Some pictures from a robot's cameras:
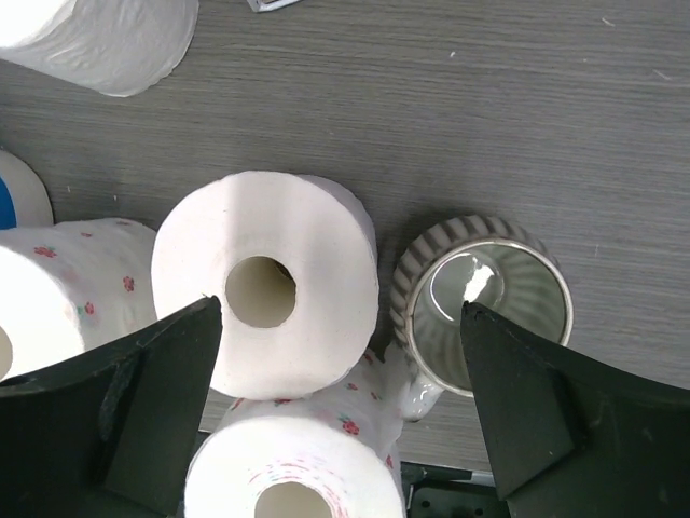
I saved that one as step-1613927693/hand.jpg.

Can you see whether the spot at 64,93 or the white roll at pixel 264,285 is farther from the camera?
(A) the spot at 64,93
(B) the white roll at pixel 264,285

A

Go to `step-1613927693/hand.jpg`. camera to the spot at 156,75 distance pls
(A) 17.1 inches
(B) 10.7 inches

B

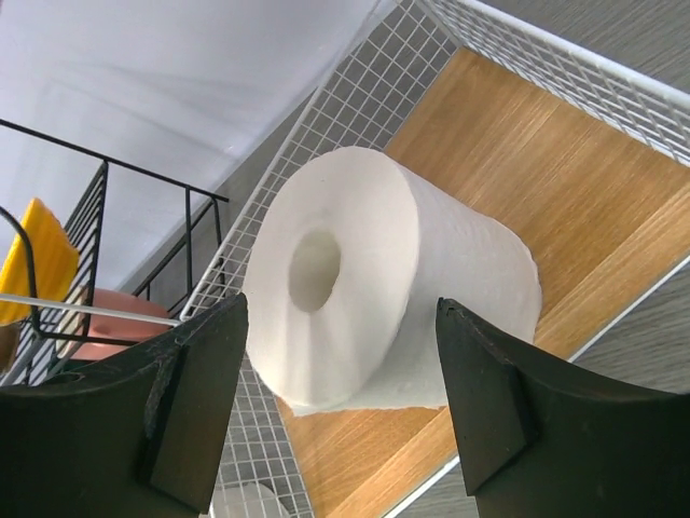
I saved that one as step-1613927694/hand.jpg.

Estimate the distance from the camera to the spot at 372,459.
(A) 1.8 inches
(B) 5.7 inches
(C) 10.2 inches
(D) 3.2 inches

C

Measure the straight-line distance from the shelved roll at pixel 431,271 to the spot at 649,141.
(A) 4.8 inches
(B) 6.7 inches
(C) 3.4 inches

A

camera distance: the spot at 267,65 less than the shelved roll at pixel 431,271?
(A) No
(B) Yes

A

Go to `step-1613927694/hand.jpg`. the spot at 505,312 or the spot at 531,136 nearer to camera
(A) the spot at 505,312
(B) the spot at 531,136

A

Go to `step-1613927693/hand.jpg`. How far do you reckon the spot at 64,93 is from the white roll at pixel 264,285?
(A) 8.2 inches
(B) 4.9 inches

A

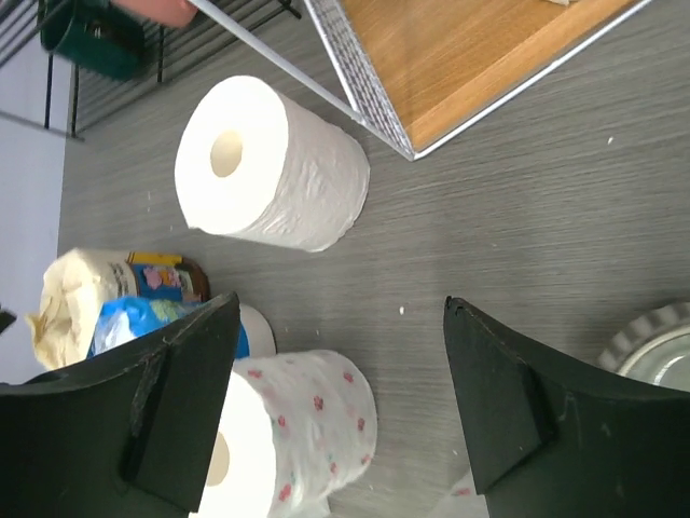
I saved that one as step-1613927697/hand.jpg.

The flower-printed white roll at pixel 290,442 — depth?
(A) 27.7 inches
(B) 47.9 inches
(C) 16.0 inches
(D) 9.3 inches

D

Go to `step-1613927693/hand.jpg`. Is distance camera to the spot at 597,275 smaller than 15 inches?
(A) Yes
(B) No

A

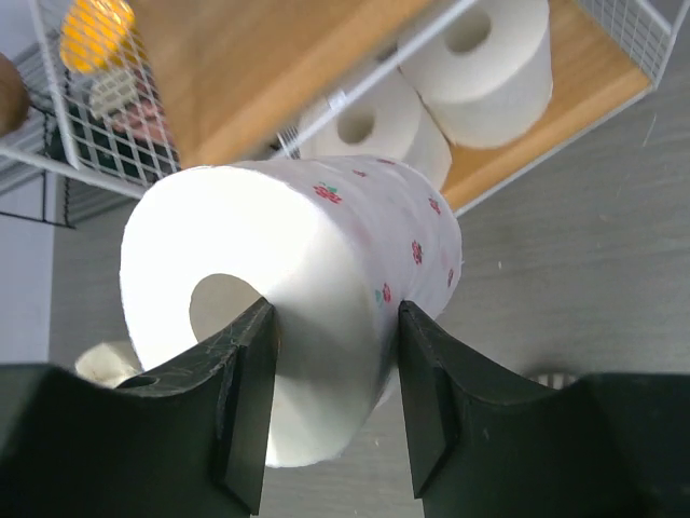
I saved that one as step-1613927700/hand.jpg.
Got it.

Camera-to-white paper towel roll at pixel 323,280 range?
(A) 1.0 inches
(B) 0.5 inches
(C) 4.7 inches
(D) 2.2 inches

C

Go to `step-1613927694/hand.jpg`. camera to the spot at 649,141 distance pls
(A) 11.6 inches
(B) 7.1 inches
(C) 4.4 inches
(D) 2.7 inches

B

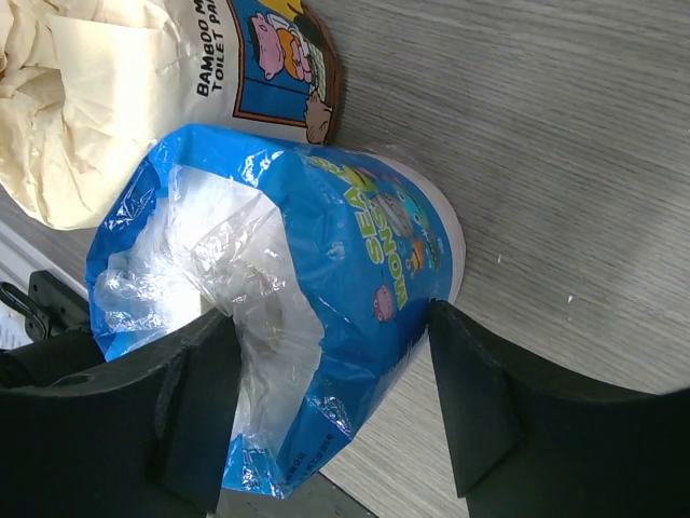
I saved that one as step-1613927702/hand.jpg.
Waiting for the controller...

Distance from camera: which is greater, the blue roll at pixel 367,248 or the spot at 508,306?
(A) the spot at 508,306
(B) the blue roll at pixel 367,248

A

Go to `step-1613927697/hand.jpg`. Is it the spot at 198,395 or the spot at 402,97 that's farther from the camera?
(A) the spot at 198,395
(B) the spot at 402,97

B

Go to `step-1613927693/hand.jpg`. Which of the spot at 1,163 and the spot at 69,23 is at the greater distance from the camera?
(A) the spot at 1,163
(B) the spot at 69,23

A

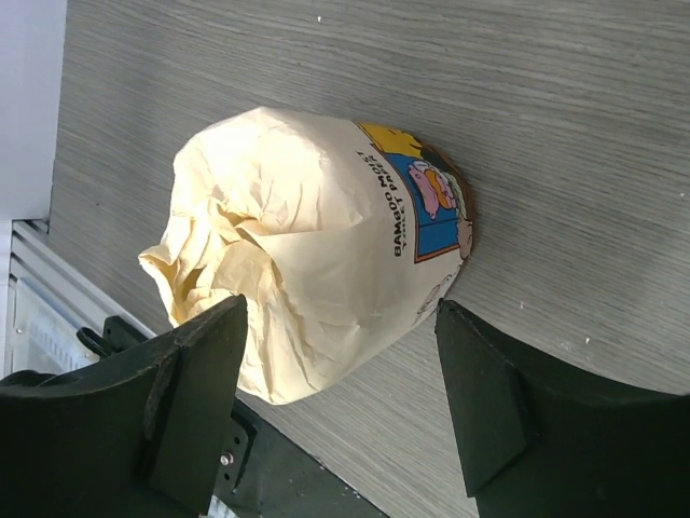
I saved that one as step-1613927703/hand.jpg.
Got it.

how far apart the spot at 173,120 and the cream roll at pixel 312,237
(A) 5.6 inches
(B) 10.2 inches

B

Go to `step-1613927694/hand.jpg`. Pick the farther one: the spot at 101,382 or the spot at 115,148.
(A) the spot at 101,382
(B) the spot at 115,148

B

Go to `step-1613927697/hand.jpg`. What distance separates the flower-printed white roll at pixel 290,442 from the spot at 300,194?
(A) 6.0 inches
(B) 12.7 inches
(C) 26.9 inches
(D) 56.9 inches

A

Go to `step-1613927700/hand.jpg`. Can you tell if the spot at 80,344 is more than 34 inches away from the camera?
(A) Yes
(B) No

B

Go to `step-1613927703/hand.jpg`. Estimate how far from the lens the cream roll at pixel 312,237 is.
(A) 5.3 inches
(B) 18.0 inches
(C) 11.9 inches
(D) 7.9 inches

A

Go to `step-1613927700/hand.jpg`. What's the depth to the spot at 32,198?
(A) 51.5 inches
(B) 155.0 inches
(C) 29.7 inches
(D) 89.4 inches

C

